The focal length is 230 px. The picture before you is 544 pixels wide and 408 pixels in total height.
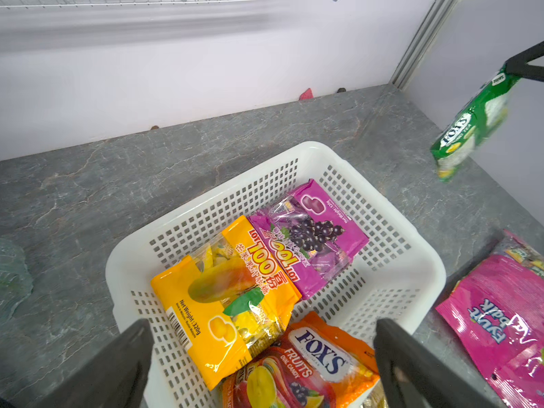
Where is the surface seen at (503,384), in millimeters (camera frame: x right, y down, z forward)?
(330, 241, 348)

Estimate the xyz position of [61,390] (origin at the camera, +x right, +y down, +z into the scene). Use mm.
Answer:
(-58, 48, 61)

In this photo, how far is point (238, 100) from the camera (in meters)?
0.539

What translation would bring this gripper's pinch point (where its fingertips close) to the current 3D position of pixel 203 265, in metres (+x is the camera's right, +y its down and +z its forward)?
(-0.083, 0.024, 0.195)

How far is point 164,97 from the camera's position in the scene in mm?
450

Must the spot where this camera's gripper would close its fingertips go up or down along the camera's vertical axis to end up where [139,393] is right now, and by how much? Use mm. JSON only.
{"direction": "down", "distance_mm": 21}

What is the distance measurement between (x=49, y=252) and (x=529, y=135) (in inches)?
36.85

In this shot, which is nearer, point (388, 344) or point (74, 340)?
point (388, 344)

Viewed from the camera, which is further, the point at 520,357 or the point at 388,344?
the point at 520,357

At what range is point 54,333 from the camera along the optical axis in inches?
11.24

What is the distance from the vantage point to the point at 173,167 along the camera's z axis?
1.449ft

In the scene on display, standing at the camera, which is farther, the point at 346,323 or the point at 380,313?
the point at 346,323

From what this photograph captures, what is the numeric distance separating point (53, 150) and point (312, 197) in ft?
1.607

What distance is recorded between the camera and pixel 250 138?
0.515 m

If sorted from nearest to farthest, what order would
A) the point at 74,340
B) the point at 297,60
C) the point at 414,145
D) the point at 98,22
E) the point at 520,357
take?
the point at 74,340, the point at 98,22, the point at 520,357, the point at 297,60, the point at 414,145

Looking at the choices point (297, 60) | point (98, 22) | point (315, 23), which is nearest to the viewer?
point (98, 22)

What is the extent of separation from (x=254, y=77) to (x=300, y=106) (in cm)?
14.5

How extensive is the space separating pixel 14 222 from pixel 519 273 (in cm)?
82.4

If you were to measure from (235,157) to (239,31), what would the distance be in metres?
0.226

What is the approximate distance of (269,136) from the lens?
0.529 meters

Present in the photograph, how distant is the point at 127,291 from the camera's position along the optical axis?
0.232 m

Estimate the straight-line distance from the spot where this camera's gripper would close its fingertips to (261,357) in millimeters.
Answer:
221

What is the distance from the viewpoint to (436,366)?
6.9cm

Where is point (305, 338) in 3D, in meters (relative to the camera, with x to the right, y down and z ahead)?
(0.042, 0.157, 0.291)

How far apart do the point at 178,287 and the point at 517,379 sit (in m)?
0.489

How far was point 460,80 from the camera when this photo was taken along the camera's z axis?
0.610 m

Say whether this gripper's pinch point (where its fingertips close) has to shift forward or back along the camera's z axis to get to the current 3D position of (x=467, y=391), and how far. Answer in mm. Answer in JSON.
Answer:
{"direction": "back", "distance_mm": 35}
